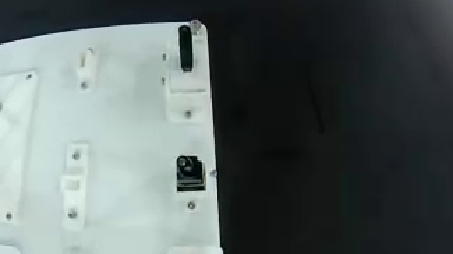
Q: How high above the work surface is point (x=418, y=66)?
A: 0.0 cm.
